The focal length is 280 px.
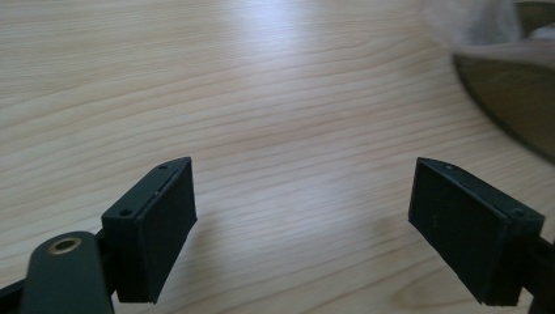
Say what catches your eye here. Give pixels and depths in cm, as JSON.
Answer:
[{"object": "bin", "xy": [516, 97], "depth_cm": 15.0}]

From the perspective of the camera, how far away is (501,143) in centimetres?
13.6

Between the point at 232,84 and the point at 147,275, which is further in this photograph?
the point at 232,84

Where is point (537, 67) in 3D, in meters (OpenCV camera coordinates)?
(0.151, -0.051, 0.163)

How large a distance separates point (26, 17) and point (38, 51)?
35 millimetres

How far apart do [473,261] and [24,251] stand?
14.8 cm

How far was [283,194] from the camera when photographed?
4.72 inches

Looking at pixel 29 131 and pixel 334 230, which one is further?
pixel 29 131

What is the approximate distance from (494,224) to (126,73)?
0.556 feet

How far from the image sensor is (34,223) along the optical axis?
0.364ft

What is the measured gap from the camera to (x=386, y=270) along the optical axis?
0.10m

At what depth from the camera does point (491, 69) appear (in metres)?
0.16

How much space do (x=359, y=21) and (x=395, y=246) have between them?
0.14 meters

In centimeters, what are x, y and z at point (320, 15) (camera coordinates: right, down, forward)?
(2.9, -9.2, 18.4)

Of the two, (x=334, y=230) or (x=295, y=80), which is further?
(x=295, y=80)

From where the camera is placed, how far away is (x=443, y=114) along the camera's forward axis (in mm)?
144

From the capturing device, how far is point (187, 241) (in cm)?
10.9

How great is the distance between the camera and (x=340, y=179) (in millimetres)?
124
